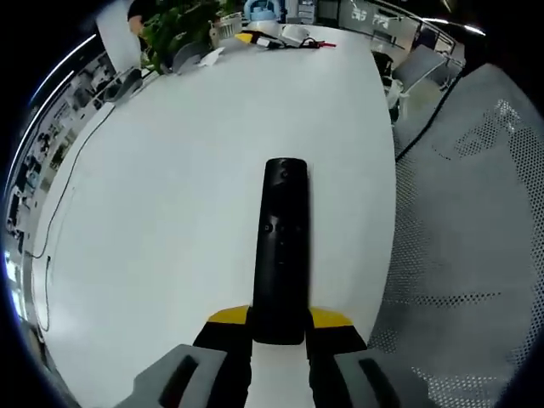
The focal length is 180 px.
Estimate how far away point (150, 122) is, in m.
0.23
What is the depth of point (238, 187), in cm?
16.3
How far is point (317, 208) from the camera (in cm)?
15.2
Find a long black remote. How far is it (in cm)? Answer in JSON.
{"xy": [278, 314], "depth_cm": 10.0}
